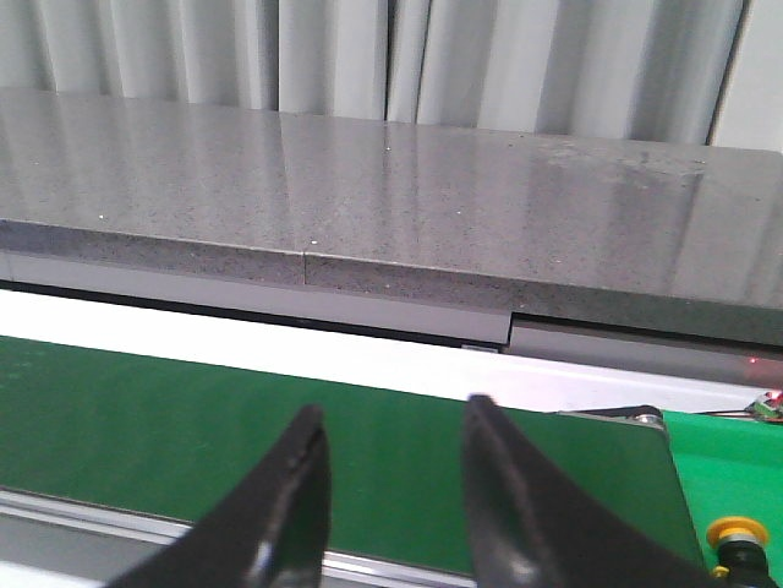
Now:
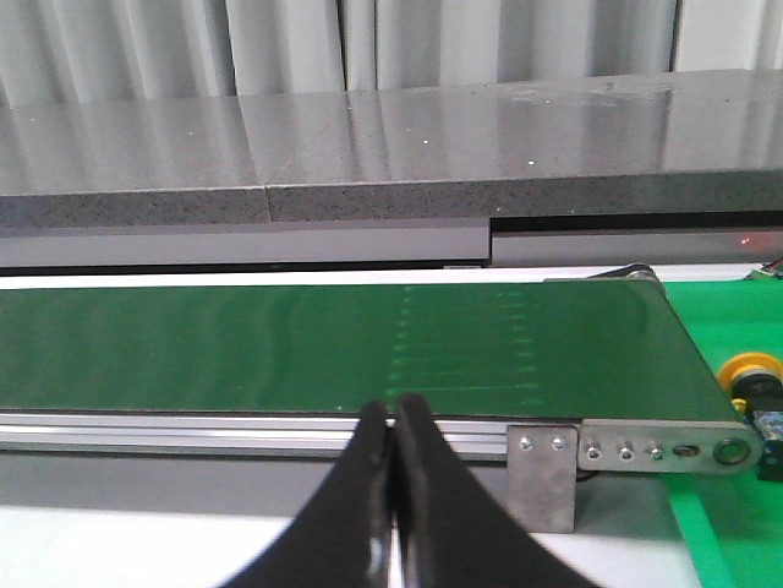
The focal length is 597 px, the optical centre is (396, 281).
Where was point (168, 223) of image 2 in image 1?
[206, 272]
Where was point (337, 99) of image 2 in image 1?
[376, 134]
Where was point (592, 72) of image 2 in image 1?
[630, 133]
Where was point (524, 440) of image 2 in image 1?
out of view
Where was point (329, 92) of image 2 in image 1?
[369, 120]
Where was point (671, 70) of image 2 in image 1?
[708, 139]
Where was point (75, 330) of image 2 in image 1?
[120, 406]
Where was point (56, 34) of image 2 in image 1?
[109, 32]
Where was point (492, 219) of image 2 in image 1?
[514, 313]
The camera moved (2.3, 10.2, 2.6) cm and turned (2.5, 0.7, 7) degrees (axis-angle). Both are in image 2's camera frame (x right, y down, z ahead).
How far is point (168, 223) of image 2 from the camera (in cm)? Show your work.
Match in image 1: (206, 272)
Lens distortion: small
Without the rotation = (206, 272) rotated by (-2.5, -0.7, -7) degrees = (200, 322)
Shift in y = 322 - 223 = 99 px
Pixels from centre = 322 - 281 = 41 px
Depth = (focal length * move down - pixels from centre * move ahead) / shift = (597 * 10.2 - 41 * 2.6) / 99 = (6089.4 - 106.6) / 99 = 5982.8 / 99 = 60.4 cm
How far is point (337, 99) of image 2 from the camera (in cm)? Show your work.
Match in image 1: (376, 134)
Lens distortion: small
Without the rotation = (376, 134) rotated by (-2.5, -0.7, -7) degrees = (353, 165)
Shift in y = 165 - 99 = 66 px
Pixels from centre = 165 - 281 = -116 px
Depth = (focal length * move down - pixels from centre * move ahead) / shift = (597 * 10.2 - (-116) * 2.6) / 66 = (6089.4 - (-301.6)) / 66 = 6391 / 66 = 96.8 cm
